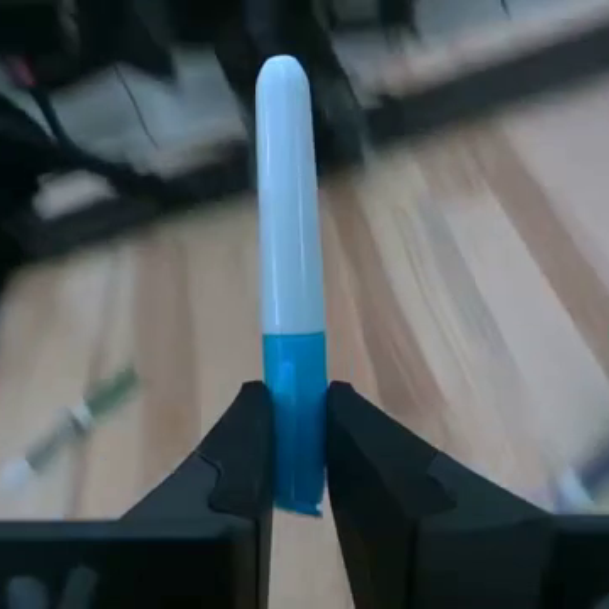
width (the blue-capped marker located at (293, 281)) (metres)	0.01
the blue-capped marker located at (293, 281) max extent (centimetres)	9
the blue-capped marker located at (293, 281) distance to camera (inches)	4
